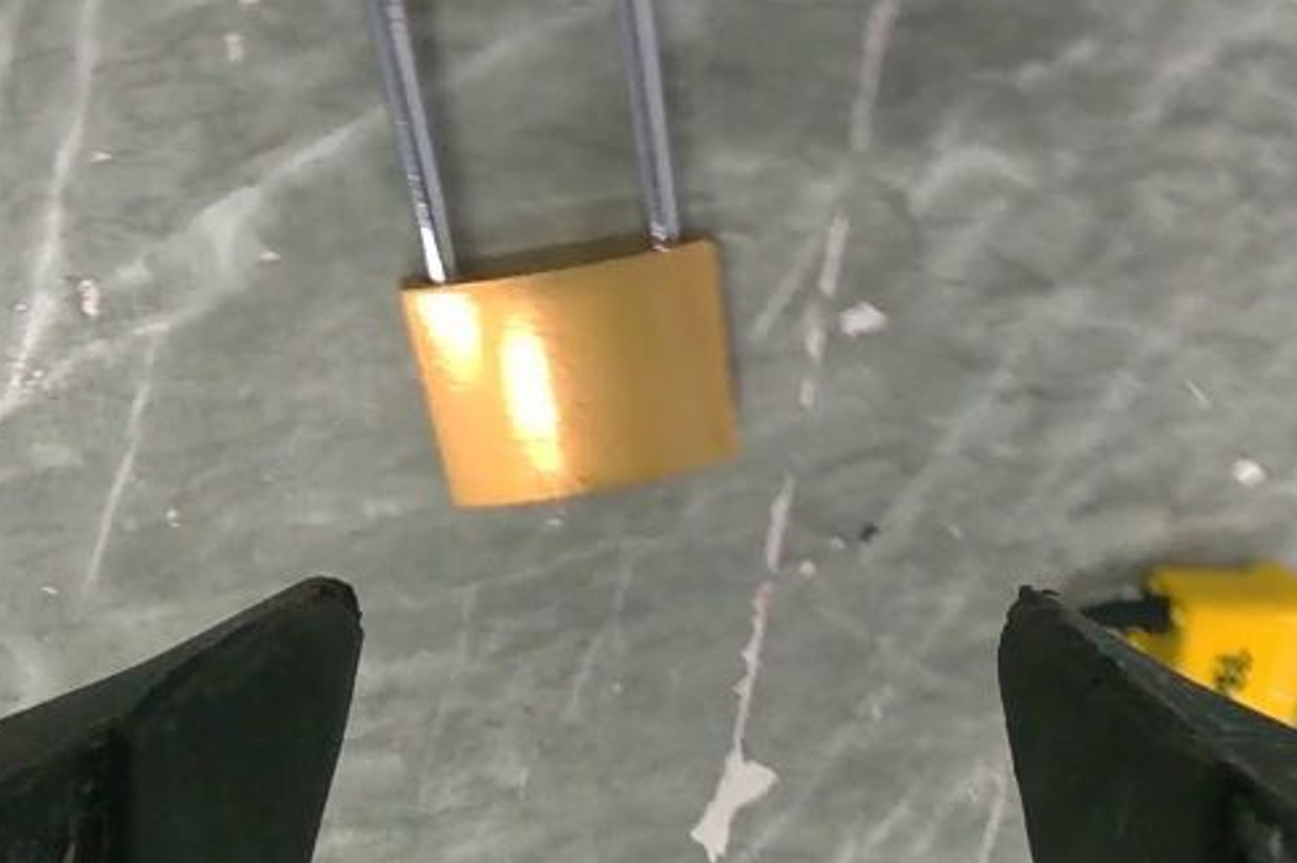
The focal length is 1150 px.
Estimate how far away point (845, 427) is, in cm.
24.8
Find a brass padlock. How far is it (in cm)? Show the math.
Position in the image: (573, 350)
Edge pixels: (408, 181), (664, 139)
Span in pixels = √((664 - 408)² + (181 - 139)²) = 259 px
Physical span ≈ 4.6 cm
Distance = focal length · physical span / span in pixels = 1150 · 4.6 / 259 = 20.4 cm
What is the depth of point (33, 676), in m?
0.234
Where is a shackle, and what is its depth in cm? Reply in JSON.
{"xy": [636, 25], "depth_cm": 19.9}
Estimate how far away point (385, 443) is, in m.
0.227
